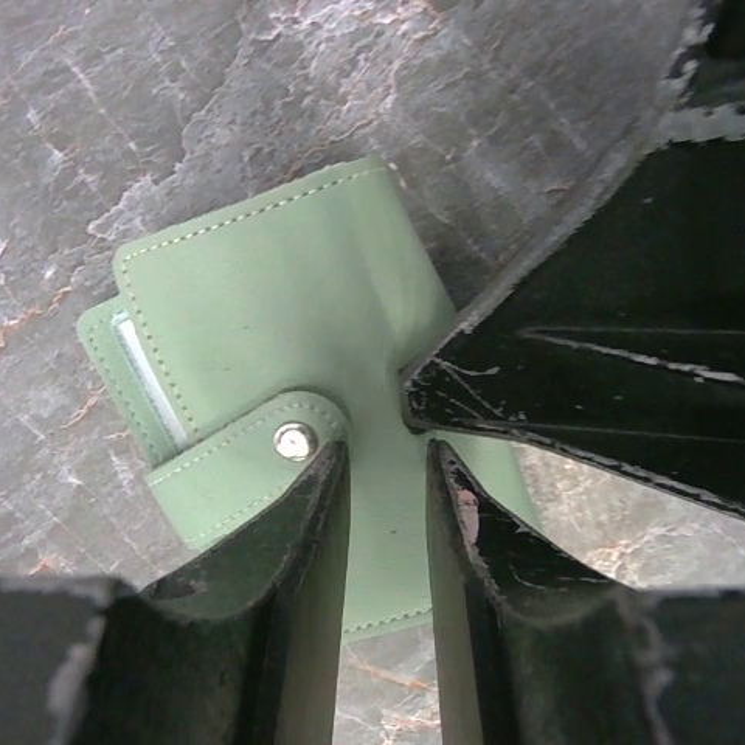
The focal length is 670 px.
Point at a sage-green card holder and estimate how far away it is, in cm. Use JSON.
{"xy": [275, 311], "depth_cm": 14.4}
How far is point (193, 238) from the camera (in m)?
0.139
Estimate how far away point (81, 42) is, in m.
0.156
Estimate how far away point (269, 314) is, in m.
0.144
